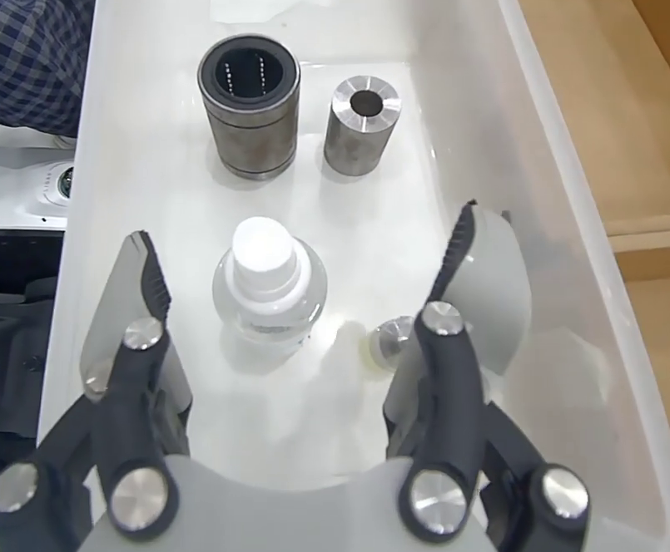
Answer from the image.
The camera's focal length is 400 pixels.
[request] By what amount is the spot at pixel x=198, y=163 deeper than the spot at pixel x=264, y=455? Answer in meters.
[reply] roughly 0.03 metres
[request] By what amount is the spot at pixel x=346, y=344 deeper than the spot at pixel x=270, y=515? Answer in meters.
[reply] roughly 0.17 metres
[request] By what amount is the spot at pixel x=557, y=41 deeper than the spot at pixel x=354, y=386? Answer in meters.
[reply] roughly 0.07 metres
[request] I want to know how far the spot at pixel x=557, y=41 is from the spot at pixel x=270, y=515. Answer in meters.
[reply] roughly 0.37 metres
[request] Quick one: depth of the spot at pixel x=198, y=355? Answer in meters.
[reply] roughly 0.22 metres
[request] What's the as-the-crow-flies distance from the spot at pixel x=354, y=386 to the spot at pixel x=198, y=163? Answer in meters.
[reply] roughly 0.17 metres
